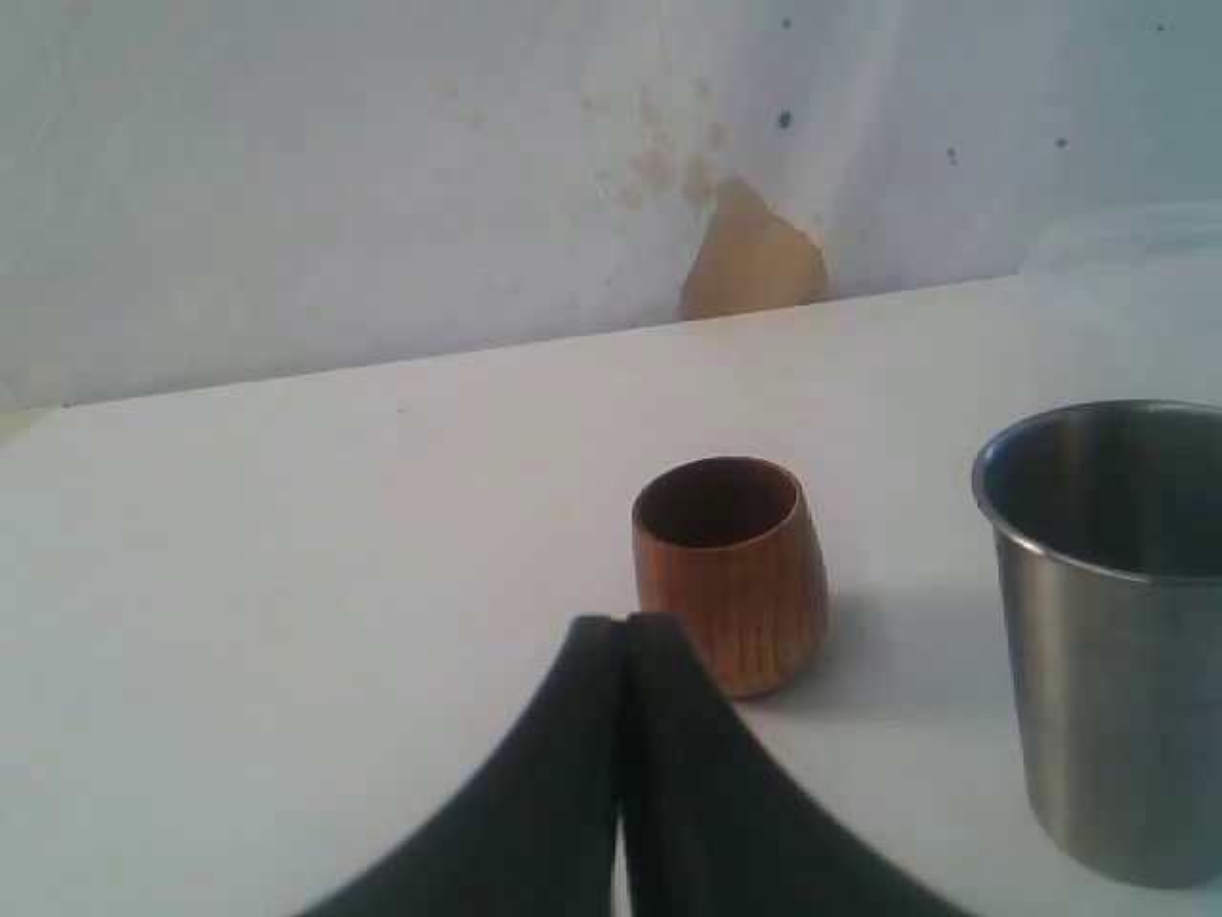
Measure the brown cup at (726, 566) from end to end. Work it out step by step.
Actual size ≈ 8.9 cm
Edges: (701, 462), (758, 691)
Size in pixels = sqrt((758 - 701)^2 + (691 - 462)^2) = 236 px
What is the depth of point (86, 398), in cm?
84.2
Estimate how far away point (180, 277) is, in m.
0.774
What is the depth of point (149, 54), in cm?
69.4
